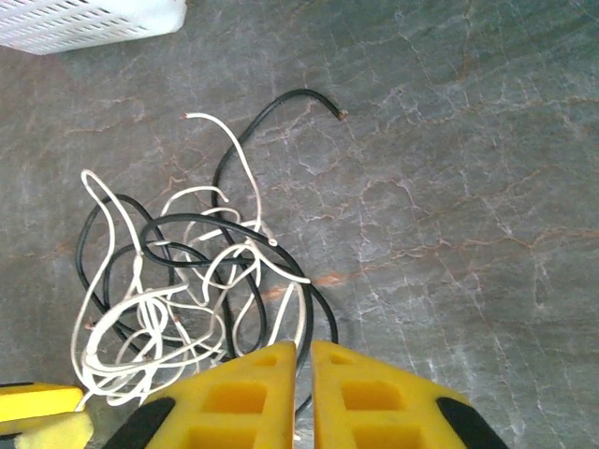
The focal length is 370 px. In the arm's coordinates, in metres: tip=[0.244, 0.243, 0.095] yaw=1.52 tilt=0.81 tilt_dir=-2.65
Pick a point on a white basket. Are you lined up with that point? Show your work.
White basket: at (38, 27)
Spot straight below the gripper: (390, 334)
Offset right in the picture ≈ -0.226 m
Offset up in the picture ≈ 0.207 m
Picture right, in the arm's axes = (cos(yaw), sin(yaw)) = (cos(1.52), sin(1.52)) = (0.051, 0.999)
Picture up, in the arm's axes = (-sin(yaw), cos(yaw)) = (-0.999, 0.051)
Move = offset right × picture right + offset up × picture up = -0.226 × (0.051, 0.999) + 0.207 × (-0.999, 0.051) = (-0.218, -0.215) m
New position = tip + move = (0.244, 0.243) + (-0.218, -0.215) = (0.026, 0.028) m
Length of the move = √((-0.218)² + (-0.215)²) = 0.306 m
Lined up (within 0.02 m)? 0.306 ≥ 0.02, so no
